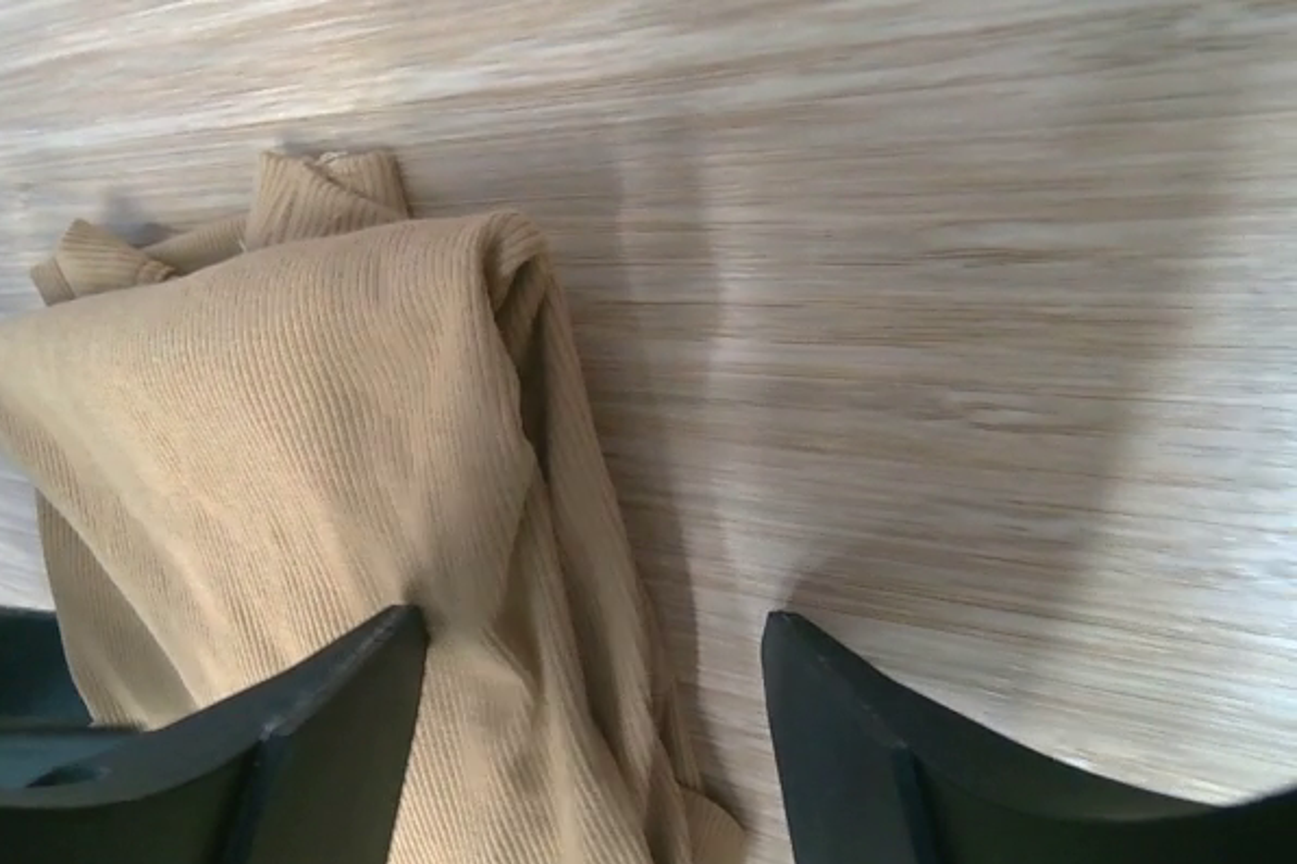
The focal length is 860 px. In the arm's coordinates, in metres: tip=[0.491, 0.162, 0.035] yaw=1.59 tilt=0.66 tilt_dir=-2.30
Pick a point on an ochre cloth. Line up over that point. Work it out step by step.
Ochre cloth: at (292, 418)
Going straight down, the gripper lands at: (587, 624)
Error right in the image ≈ -0.041 m
Error up in the image ≈ 0.037 m
Image right, in the arm's axes = (cos(yaw), sin(yaw)) = (cos(1.59), sin(1.59)) = (-0.019, 1.000)
Image up, in the arm's axes = (-sin(yaw), cos(yaw)) = (-1.000, -0.019)
Move = error right × image right + error up × image up = -0.041 × (-0.019, 1.000) + 0.037 × (-1.000, -0.019) = (-0.036, -0.042) m
Goal = tip + move = (0.491, 0.162) + (-0.036, -0.042) = (0.455, 0.120) m
Length of the move = √((-0.036)² + (-0.042)²) = 0.055 m
Lined up already (within 0.02 m)? 0.055 ≥ 0.02, so no
